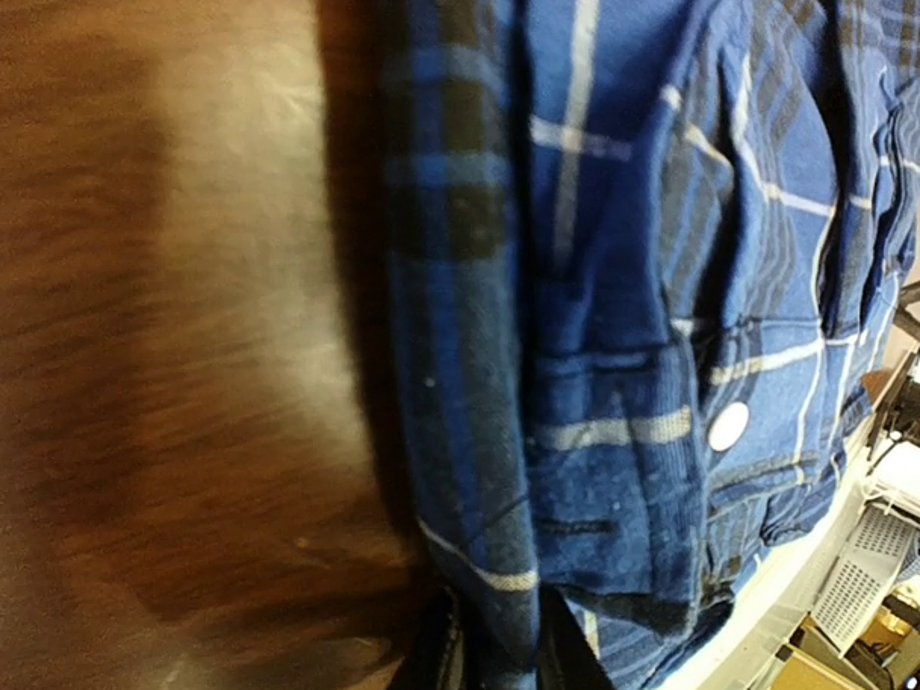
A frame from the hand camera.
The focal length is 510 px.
Question: To get the white button at <728, 428> farther from the gripper, should someone slide it left or right in the camera image?
Answer: right

Question: Were the white button at <728, 428> dragged directly away from the gripper, would it drift left or right in this view?
Answer: right

